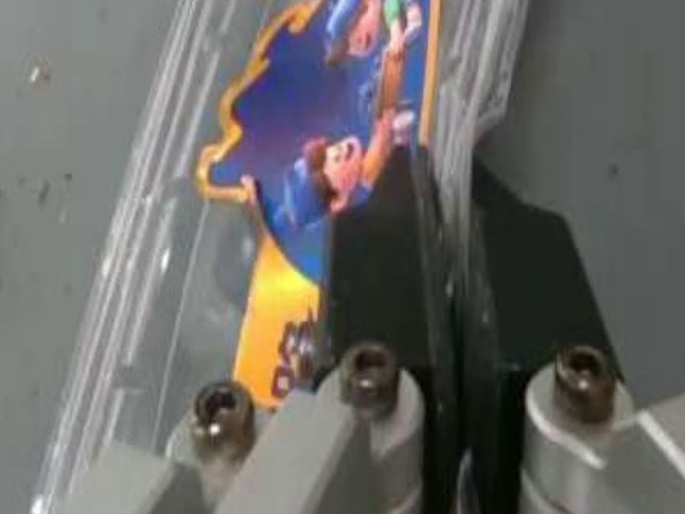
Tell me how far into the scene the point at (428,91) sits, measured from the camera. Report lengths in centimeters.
Approximately 14.7 centimeters.

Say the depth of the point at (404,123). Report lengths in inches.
Somewhere near 5.8 inches.

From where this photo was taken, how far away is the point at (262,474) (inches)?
About 3.0 inches from the camera.

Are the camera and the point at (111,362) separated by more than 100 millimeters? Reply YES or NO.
YES.

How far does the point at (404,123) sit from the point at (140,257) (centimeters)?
It comes to 10.5 centimeters.

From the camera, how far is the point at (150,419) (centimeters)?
18.9 centimeters.

